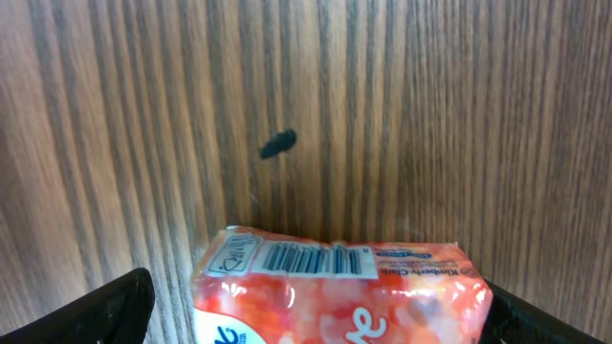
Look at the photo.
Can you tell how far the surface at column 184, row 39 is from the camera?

9.0 cm

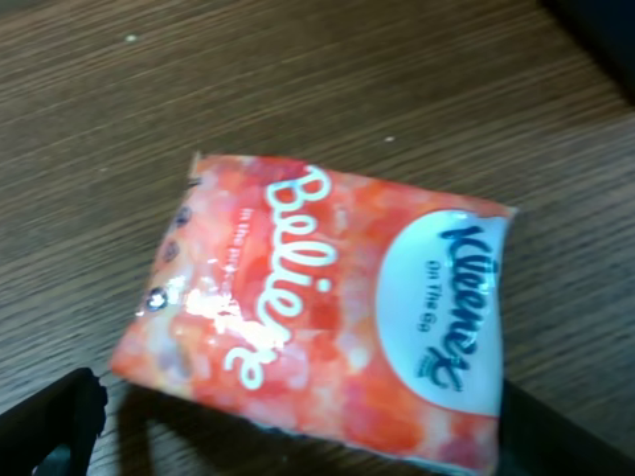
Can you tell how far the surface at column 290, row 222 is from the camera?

8.2 cm

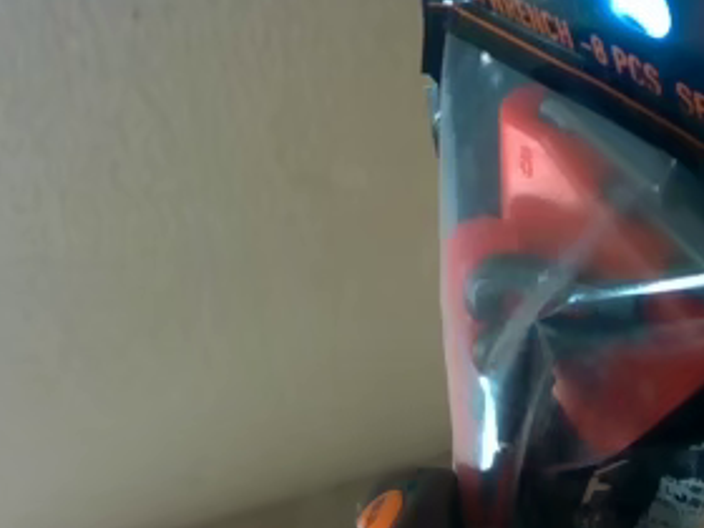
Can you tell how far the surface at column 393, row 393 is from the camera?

62.5 cm

